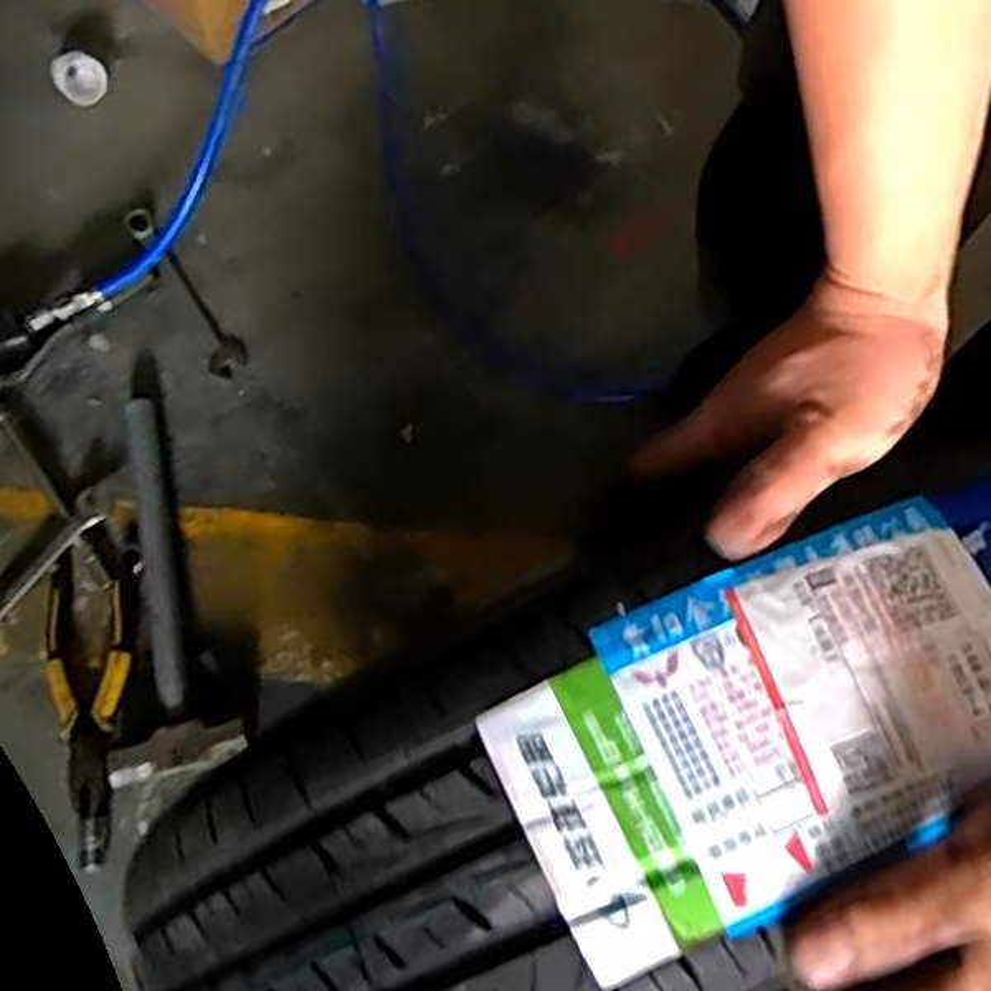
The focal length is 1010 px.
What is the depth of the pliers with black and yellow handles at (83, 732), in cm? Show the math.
Edges: (104, 585), (104, 864)
Actual size ≈ 22.5 cm
Size in the image = 864 - 585 = 279 px
Distance from the camera = focal length * actual size / size in the image = 1010 * 22.5 / 279 = 81.5 cm
